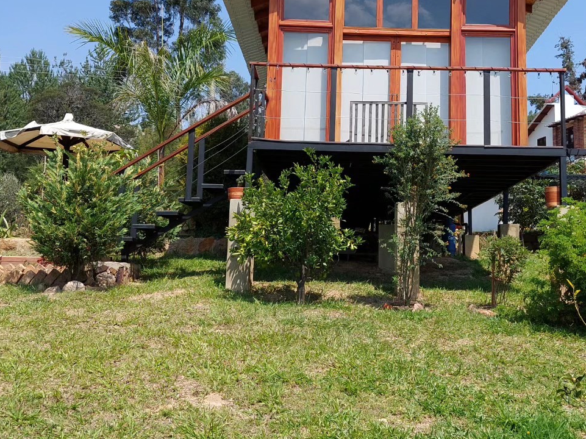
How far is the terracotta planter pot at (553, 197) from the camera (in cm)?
937.5
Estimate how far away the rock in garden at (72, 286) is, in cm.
881.2
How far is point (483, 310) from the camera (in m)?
7.660
